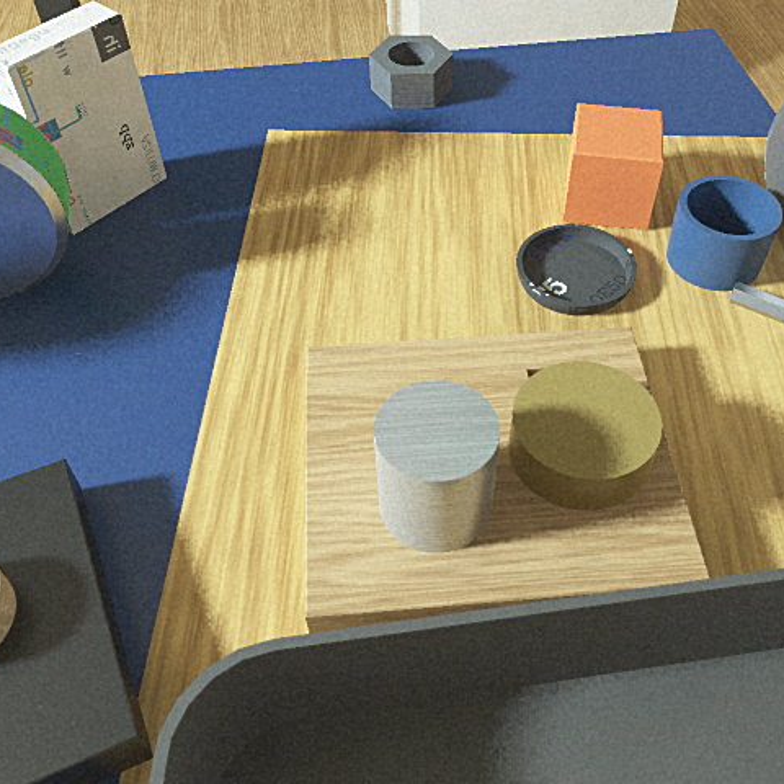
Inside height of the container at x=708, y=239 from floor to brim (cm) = 2.7
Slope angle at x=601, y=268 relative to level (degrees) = 0
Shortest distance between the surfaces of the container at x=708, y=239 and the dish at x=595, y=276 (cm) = 1.8
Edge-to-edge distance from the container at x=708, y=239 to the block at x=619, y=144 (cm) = 1.1
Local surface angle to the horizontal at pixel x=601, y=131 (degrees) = 0
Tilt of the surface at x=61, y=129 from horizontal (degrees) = 90
